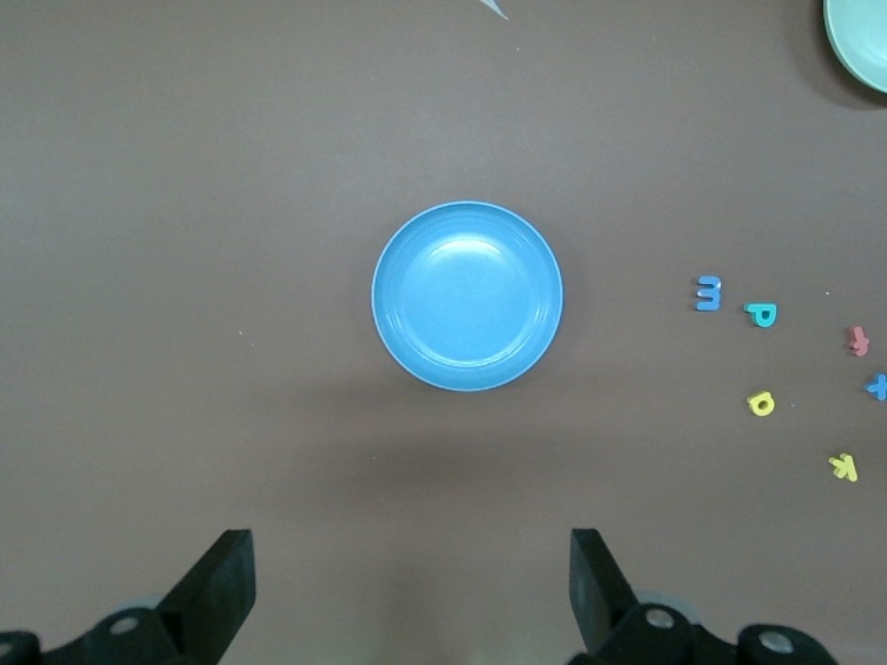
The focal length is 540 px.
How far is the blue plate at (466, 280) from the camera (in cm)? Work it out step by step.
Actual size: about 19.6 cm
Opposite edges: (372, 295), (561, 295)
Size in the image = 561 - 372 = 189 px
Distance from the camera = focal length * actual size / size in the image = 540 * 19.6 / 189 = 56.0 cm
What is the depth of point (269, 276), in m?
0.576
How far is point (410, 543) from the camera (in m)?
0.621
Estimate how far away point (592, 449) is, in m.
0.604
